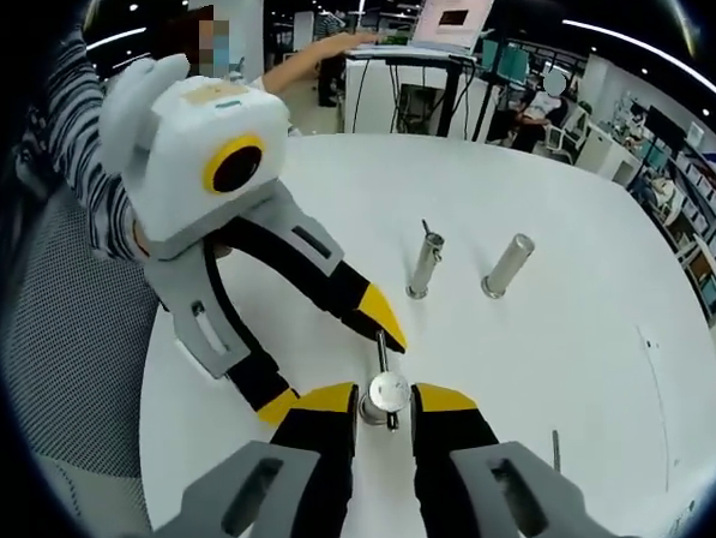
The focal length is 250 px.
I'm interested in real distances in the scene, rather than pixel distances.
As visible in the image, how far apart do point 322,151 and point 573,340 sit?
42.2cm

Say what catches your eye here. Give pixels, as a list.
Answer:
- loose cotter pin (555, 452)

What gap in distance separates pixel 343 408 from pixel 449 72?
0.769 m

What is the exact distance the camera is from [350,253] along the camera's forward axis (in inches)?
9.36

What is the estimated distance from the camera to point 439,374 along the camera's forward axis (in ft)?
0.550

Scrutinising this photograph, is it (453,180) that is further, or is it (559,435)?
(453,180)

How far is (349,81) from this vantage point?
1.493 meters

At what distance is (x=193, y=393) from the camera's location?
0.149m

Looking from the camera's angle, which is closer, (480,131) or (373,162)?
(373,162)

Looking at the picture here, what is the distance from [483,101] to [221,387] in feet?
6.371

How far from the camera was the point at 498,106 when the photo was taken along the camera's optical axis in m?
1.574

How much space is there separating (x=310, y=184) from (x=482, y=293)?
0.790 feet

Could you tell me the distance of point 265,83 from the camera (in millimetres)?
357

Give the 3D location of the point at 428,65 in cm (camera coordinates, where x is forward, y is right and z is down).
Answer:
(43.3, 15.6, -47.5)

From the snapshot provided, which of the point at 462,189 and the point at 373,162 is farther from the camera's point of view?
the point at 373,162

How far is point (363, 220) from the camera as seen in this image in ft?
0.881

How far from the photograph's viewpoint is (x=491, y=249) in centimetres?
24.8

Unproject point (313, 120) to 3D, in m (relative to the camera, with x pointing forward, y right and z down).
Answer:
(2.431, -0.503, -1.627)
